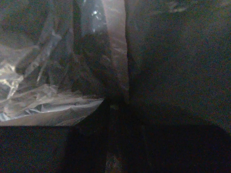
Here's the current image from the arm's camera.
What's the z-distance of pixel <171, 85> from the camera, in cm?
11
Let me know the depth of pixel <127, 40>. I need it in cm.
12
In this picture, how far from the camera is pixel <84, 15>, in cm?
12
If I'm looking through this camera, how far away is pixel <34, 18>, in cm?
12
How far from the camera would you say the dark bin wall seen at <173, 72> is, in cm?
11
